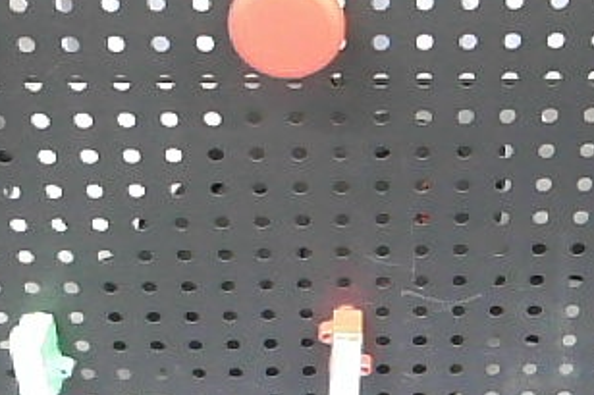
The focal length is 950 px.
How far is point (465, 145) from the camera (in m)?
0.360
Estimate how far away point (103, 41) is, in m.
0.339
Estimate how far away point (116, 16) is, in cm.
33.5
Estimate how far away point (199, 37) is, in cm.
33.8
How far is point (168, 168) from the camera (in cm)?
36.2
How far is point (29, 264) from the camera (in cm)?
38.5
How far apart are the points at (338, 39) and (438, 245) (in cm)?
11.1
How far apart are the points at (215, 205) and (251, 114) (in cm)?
4.4
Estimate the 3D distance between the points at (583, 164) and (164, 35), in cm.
16.4
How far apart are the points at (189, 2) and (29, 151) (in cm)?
9.0
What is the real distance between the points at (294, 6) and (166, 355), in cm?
18.5
